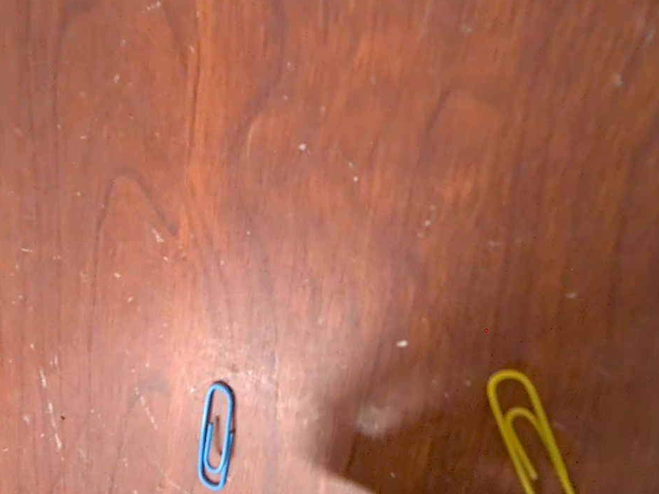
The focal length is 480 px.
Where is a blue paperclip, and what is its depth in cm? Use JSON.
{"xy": [211, 470], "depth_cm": 12.0}
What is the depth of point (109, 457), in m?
0.135
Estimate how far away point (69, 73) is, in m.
0.113
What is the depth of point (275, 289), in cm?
10.1
